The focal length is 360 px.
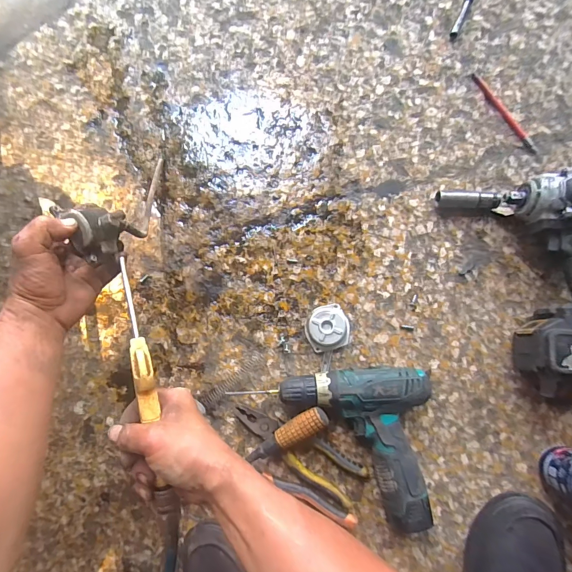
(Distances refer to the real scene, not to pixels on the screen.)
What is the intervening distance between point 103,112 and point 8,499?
565 millimetres

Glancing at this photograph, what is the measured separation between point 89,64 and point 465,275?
0.68 m

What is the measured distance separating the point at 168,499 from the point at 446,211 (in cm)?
50.1

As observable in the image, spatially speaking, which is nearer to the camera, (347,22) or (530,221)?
(530,221)

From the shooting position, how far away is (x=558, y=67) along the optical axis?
56.3 centimetres

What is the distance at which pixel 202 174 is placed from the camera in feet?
1.83

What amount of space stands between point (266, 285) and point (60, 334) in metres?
0.28

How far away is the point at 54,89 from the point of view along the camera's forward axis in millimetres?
579

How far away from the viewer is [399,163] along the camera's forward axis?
55.4 cm

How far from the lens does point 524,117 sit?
1.834ft

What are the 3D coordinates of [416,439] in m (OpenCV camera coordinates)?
(0.173, 0.209, 0.500)

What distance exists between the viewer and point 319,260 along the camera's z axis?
538mm

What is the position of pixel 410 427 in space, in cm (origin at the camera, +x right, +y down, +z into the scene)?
(16.6, 19.4, 50.3)

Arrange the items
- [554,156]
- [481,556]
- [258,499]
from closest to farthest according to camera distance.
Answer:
[258,499], [481,556], [554,156]

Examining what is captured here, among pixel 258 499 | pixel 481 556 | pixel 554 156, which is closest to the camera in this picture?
pixel 258 499

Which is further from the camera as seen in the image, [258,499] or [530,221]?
[530,221]

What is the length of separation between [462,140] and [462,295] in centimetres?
22.5

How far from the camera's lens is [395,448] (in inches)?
17.86

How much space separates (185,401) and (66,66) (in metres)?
0.61

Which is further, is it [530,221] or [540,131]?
[540,131]

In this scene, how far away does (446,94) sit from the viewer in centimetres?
56.5

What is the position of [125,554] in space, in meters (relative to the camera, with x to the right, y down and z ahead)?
(-0.233, 0.389, 0.479)

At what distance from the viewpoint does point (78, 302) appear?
1.139 feet
